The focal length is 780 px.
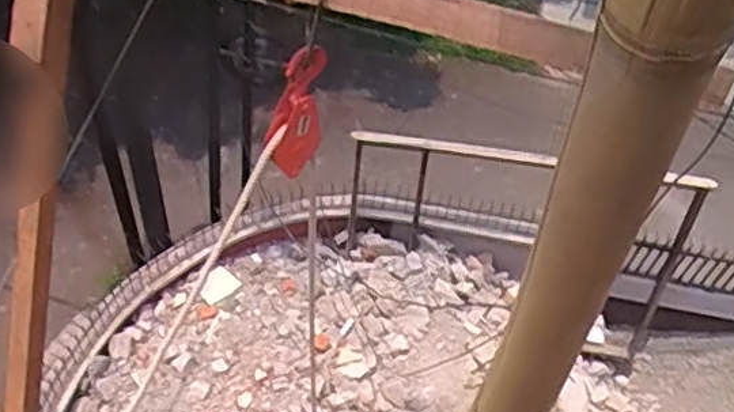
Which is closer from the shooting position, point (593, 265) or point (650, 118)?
point (650, 118)

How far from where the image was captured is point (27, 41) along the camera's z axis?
1.31 meters

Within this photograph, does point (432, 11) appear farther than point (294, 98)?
No

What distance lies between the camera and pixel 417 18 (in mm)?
1058

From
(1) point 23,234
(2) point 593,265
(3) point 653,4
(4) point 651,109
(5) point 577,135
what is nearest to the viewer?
(3) point 653,4

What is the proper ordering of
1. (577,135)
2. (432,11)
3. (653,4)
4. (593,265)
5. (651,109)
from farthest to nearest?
(432,11)
(593,265)
(577,135)
(651,109)
(653,4)

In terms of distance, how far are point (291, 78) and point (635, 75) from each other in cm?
89.8

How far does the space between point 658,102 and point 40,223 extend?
3.569 ft

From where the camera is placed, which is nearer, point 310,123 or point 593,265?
point 593,265

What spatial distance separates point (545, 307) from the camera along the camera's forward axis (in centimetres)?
52.7

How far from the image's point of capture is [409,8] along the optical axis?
1.07 meters

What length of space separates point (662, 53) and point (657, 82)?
0.02 meters

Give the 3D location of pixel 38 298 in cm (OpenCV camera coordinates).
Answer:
(-58.4, 16.4, 135.4)

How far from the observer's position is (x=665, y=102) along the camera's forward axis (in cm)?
36.8

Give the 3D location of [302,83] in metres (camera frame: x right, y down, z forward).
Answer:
(-0.102, -0.192, 1.225)

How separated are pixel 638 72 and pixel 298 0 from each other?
0.81 m

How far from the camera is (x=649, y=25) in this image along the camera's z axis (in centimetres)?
33.6

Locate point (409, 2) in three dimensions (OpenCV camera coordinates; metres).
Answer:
(0.057, -0.276, 1.064)

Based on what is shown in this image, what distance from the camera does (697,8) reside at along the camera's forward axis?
32.7cm

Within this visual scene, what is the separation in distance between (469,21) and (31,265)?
2.693 ft

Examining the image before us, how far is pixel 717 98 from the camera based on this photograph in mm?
1008

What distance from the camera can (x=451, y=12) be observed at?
3.484 ft

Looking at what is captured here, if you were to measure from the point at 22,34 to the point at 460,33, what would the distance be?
73.5cm
